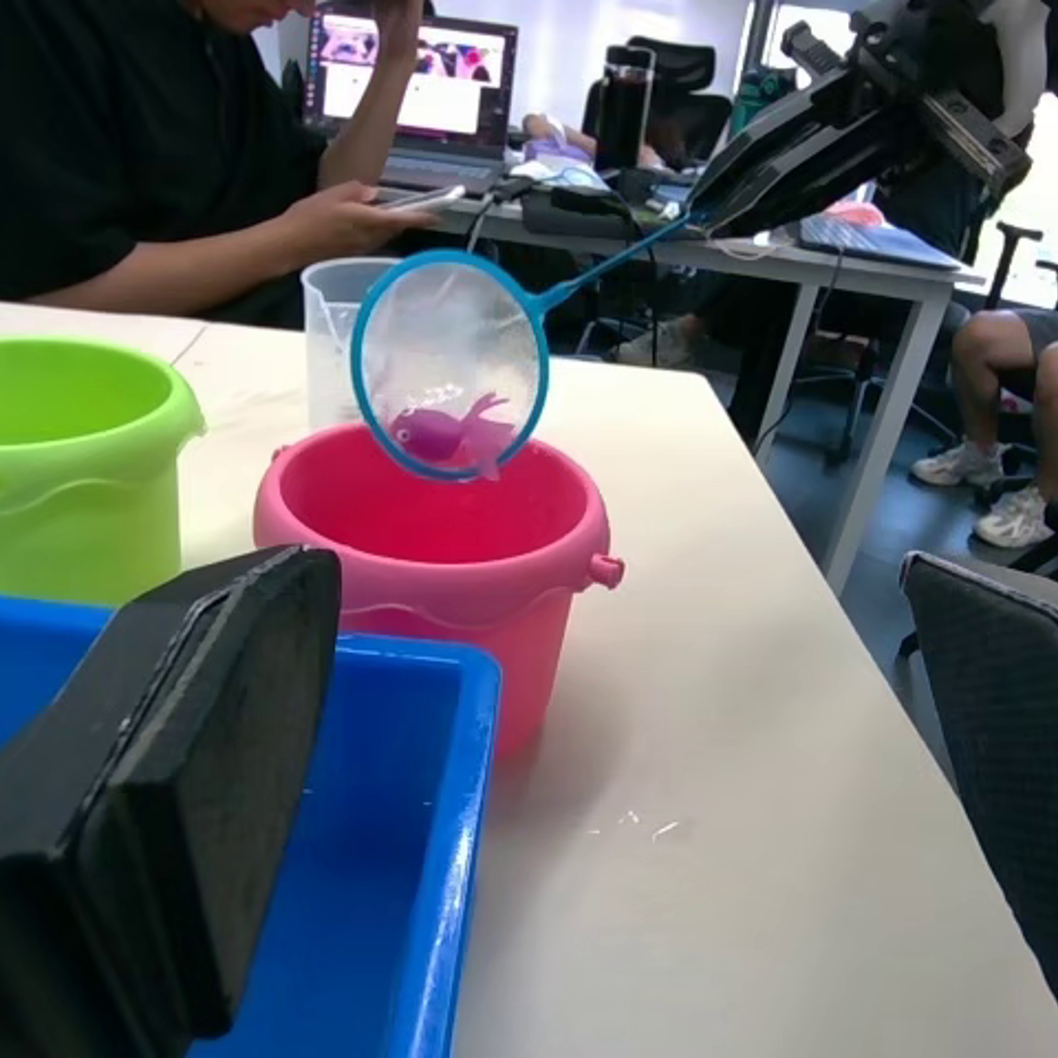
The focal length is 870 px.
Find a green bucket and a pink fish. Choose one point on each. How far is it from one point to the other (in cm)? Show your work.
Green bucket: pixel (93, 523), depth ≈ 30.7 cm
Pink fish: pixel (439, 439), depth ≈ 30.3 cm
Gap in the image plane ≈ 12.7 cm
Depth gap = 30.7 - 30.3 = 0.4 cm
Straight-line distance = sqrt(gap in the image plane^2 + depth gap^2) = sqrt(12.7^2 + 0.4^2) = 12.7 cm
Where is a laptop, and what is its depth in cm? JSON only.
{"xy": [450, 78], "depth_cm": 137.7}
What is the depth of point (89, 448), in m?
0.30
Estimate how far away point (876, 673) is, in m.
0.40
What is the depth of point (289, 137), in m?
1.02
